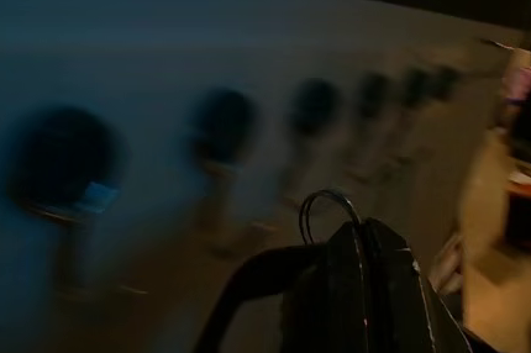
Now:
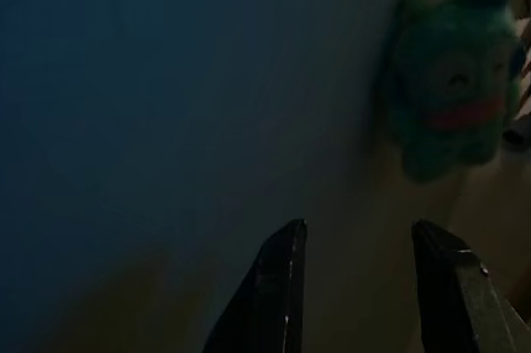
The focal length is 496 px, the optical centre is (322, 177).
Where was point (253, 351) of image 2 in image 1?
on the gripper
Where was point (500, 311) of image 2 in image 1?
on the gripper
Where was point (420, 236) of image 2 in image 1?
on the gripper
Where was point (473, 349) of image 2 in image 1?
on the gripper
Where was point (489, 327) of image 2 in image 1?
on the gripper
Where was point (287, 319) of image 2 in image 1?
on the gripper
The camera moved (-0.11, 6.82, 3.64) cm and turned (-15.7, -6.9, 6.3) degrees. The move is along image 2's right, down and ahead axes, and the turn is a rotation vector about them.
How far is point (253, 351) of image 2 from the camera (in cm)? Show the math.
In image 1: it moves with the camera, so can't triangulate
Depth by eye ≈ 7.2 cm
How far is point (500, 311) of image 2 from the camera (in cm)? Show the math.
In image 1: it moves with the camera, so can't triangulate
Depth by eye ≈ 7.5 cm
